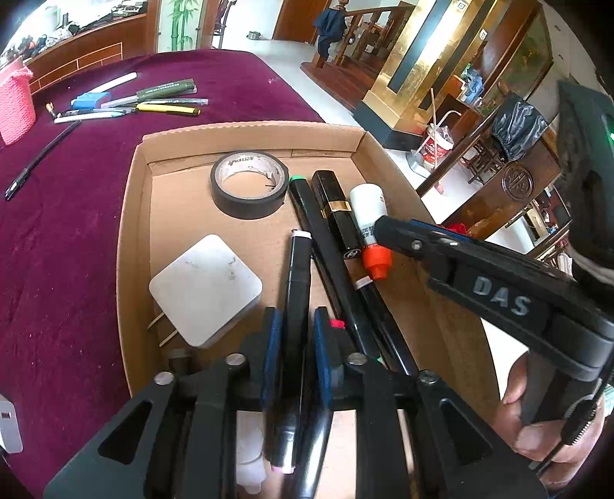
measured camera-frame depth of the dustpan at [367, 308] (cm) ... no dustpan visible
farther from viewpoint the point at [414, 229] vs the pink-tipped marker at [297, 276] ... pink-tipped marker at [297, 276]
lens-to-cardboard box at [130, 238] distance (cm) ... 11.4
